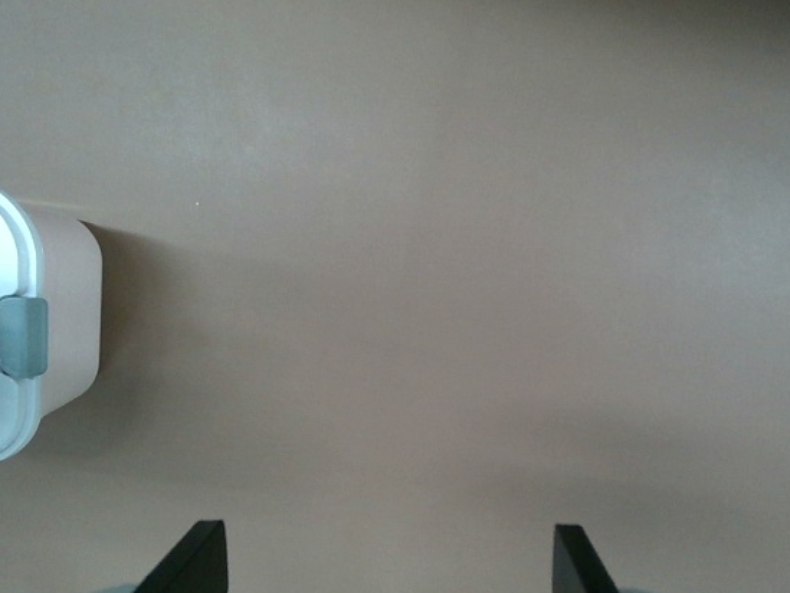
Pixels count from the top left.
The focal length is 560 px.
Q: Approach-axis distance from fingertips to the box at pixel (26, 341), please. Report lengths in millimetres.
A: 276
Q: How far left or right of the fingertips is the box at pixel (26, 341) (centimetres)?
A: left: 30.4
